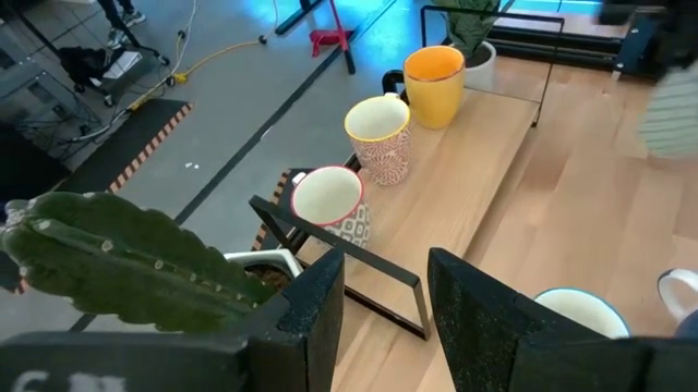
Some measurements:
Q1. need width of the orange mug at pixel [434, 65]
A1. about 84 mm

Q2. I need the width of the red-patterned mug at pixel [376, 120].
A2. about 77 mm

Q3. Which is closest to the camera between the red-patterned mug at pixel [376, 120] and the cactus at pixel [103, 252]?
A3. the cactus

